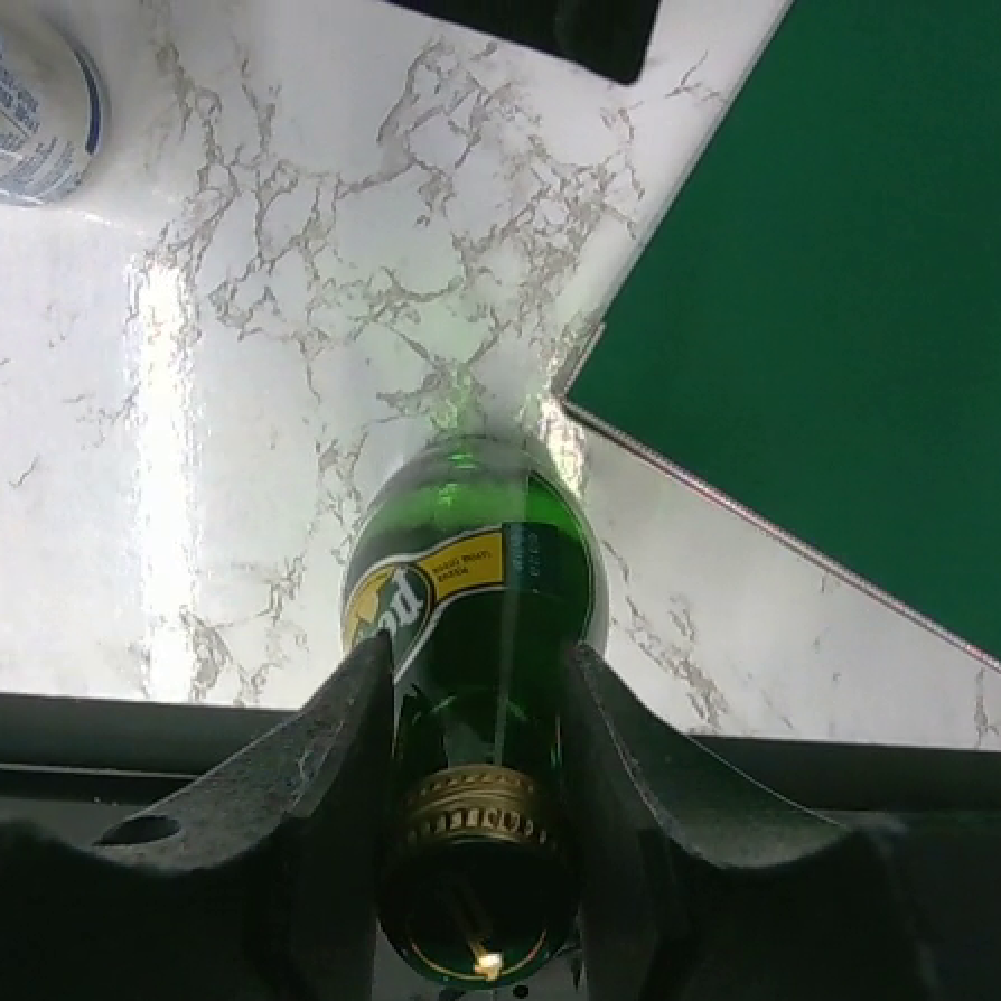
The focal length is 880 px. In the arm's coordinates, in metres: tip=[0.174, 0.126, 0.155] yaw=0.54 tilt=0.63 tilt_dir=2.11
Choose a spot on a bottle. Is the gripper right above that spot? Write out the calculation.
Bottle: pixel (475, 560)
Spot straight below the gripper: (478, 632)
Offset right in the image ≈ -0.001 m
Offset up in the image ≈ 0.008 m
Image right, in the arm's axes = (cos(yaw), sin(yaw)) = (cos(0.54), sin(0.54)) = (0.858, 0.514)
Image up, in the arm's axes = (-sin(yaw), cos(yaw)) = (-0.514, 0.858)
Move = offset right × image right + offset up × image up = -0.001 × (0.858, 0.514) + 0.008 × (-0.514, 0.858) = (-0.005, 0.006) m
Goal = tip + move = (0.174, 0.126) + (-0.005, 0.006) = (0.169, 0.132) m
Length of the move = √((-0.005)² + 0.006²) = 0.008 m
Lined up (within 0.02 m)? 0.008 < 0.02, so yes
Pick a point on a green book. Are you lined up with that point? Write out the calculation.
Green book: pixel (908, 323)
Spot straight below the gripper: (478, 632)
Offset right in the image ≈ 0.126 m
Offset up in the image ≈ 0.056 m
Image right, in the arm's axes = (cos(yaw), sin(yaw)) = (cos(0.54), sin(0.54)) = (0.858, 0.514)
Image up, in the arm's axes = (-sin(yaw), cos(yaw)) = (-0.514, 0.858)
Move = offset right × image right + offset up × image up = 0.126 × (0.858, 0.514) + 0.056 × (-0.514, 0.858) = (0.079, 0.113) m
Goal = tip + move = (0.174, 0.126) + (0.079, 0.113) = (0.253, 0.239) m
Length of the move = √(0.079² + 0.113²) = 0.138 m
Lined up (within 0.02 m)? 0.138 ≥ 0.02, so no
